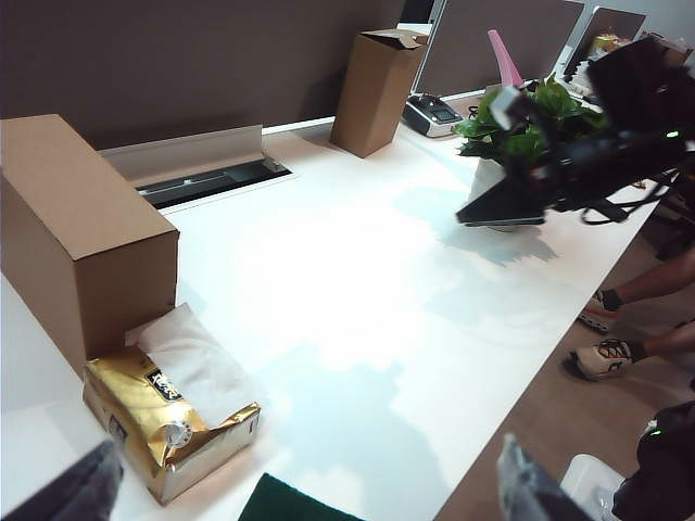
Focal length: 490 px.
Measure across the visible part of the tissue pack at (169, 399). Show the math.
Physical size: about 13.9 cm
Edge pixels: (130, 346), (217, 466)
Apparent size = sqrt((217 - 130)^2 + (466 - 346)^2) = 148 px
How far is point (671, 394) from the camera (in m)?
2.046
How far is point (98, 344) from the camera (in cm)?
45.6
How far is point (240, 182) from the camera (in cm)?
87.9
